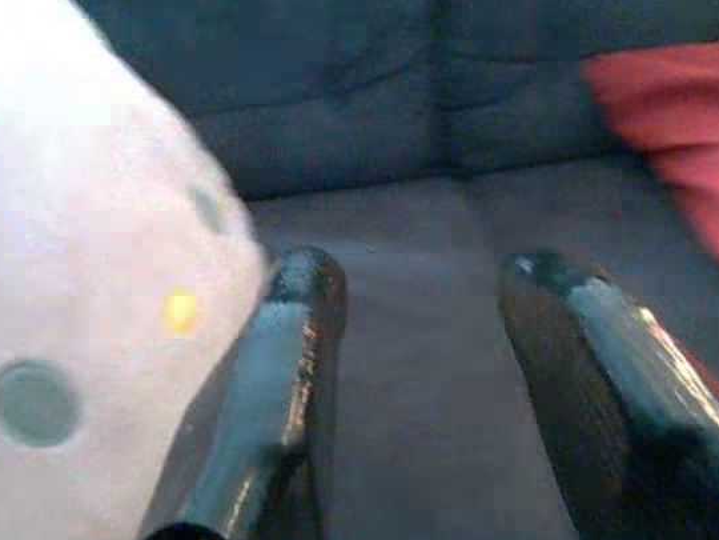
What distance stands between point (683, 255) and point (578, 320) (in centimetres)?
50.3

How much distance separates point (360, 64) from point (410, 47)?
68mm

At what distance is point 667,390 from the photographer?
59 millimetres

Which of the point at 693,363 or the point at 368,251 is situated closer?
the point at 693,363

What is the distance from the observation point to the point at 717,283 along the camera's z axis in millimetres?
456

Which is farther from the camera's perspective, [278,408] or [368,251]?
[368,251]

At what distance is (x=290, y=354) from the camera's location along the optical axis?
6.4 cm

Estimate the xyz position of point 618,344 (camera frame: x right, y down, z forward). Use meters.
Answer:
(0.031, 0.009, 0.064)

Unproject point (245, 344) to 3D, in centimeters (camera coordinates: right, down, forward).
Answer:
(-1.4, 0.9, 6.7)

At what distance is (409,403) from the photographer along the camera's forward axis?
16.67 inches

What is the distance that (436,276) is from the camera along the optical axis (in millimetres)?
531

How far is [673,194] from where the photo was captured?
541 millimetres

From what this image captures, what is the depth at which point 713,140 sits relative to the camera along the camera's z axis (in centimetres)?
50.0

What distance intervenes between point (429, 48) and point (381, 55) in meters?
0.062

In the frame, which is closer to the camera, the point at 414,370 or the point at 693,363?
the point at 693,363

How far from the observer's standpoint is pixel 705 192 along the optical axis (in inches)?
19.38

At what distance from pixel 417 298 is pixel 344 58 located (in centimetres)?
33.2

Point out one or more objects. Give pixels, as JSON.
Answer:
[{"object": "pink pillow", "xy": [59, 303]}]
